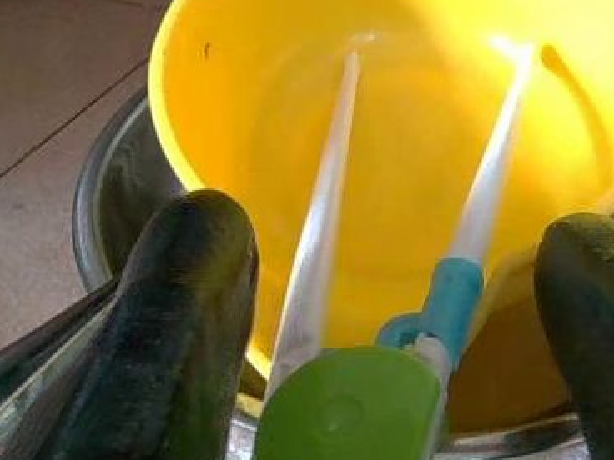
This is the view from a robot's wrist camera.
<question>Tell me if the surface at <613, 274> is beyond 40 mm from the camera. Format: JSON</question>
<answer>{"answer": true}</answer>
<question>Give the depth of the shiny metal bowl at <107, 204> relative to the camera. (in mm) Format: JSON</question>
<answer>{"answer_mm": 173}</answer>
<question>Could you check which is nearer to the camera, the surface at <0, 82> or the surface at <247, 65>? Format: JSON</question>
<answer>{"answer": "surface at <247, 65>"}</answer>
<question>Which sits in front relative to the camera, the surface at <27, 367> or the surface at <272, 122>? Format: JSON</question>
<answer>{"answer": "surface at <27, 367>"}</answer>
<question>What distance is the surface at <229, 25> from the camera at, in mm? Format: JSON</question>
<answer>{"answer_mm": 173}</answer>
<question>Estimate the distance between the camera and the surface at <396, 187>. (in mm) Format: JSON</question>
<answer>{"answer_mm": 180}</answer>
